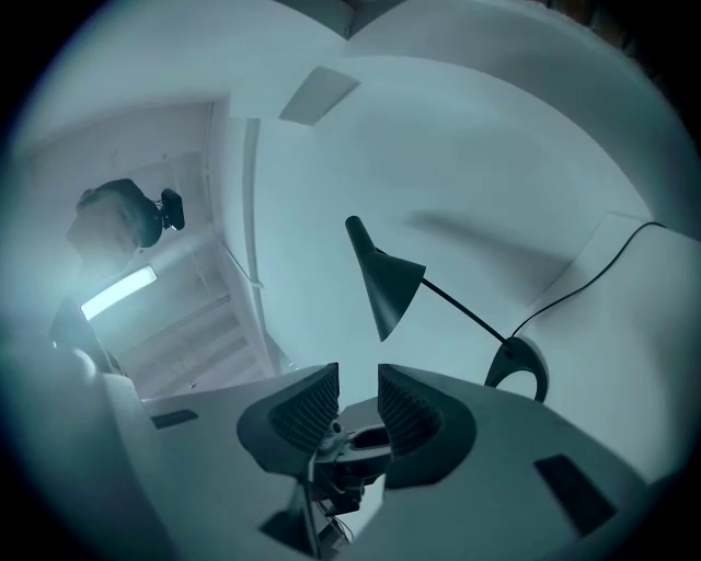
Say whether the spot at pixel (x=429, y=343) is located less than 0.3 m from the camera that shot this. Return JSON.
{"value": false}

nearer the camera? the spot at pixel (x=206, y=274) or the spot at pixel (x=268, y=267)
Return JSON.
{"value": "spot at pixel (x=268, y=267)"}

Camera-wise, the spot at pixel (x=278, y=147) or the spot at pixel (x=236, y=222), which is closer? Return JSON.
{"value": "spot at pixel (x=278, y=147)"}

